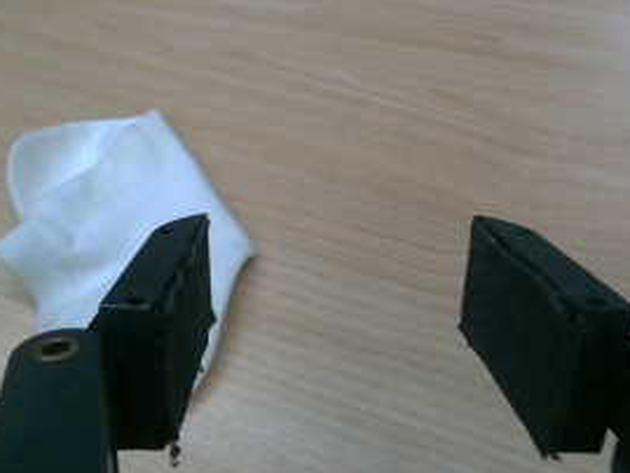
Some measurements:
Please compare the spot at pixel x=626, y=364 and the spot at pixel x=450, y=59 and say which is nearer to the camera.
spot at pixel x=626, y=364
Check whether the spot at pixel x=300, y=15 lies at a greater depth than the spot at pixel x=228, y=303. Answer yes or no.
yes
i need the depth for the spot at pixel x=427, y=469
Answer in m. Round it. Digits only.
0.15
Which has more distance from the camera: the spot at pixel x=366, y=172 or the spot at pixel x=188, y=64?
spot at pixel x=188, y=64
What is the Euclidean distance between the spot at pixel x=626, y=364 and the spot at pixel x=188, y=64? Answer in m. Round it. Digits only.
0.26
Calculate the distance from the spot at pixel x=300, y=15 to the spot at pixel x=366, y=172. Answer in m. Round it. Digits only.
0.14
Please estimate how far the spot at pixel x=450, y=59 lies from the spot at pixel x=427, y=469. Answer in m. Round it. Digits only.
0.21
